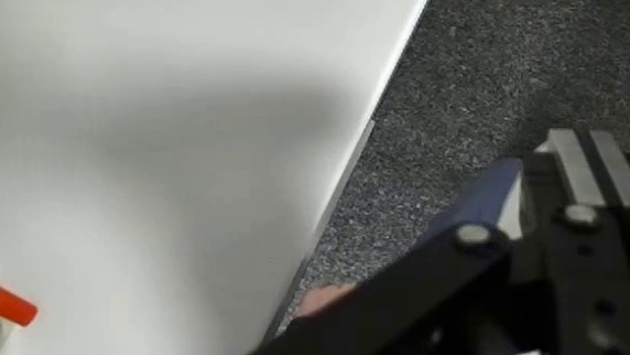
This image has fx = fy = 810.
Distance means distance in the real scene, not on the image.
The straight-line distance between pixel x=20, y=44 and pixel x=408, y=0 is 25 cm.
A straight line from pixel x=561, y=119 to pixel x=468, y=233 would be 140 cm long.
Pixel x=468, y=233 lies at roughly 12 cm from the camera.
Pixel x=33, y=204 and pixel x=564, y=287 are 53 cm apart.
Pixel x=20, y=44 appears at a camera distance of 53 cm.
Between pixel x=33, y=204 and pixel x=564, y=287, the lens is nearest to pixel x=564, y=287.
